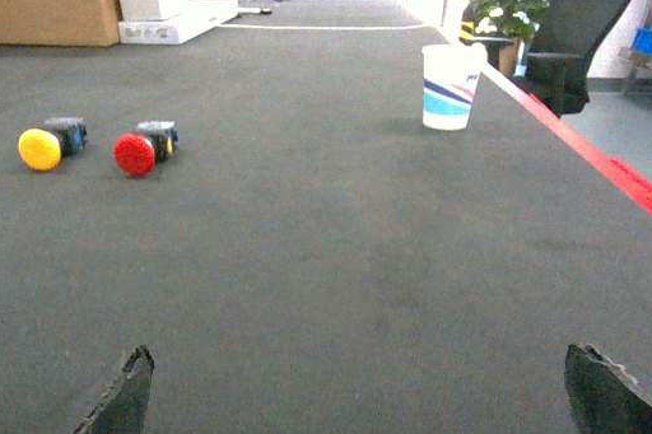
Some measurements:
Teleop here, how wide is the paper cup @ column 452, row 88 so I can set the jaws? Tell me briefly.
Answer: My estimate is 2.5 inches.
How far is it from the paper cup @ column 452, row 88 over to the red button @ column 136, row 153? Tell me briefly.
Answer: It's about 14.9 inches.
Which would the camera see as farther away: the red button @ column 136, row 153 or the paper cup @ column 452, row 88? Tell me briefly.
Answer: I think the paper cup.
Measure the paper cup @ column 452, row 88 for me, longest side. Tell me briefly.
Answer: It's 4.0 inches long.
